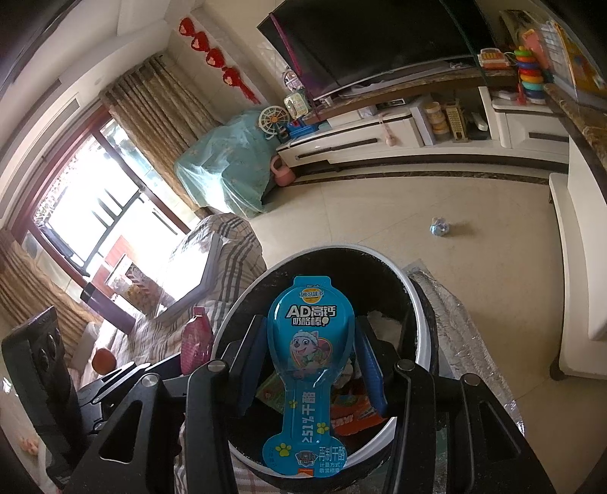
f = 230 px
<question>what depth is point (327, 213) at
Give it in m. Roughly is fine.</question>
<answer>1.28</answer>
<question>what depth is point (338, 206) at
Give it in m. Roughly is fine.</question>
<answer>1.26</answer>
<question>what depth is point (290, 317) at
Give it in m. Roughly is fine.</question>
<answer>0.11</answer>
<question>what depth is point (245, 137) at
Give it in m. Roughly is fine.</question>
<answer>1.66</answer>
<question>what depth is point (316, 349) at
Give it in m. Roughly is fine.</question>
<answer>0.11</answer>
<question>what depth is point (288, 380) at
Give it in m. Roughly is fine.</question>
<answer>0.10</answer>
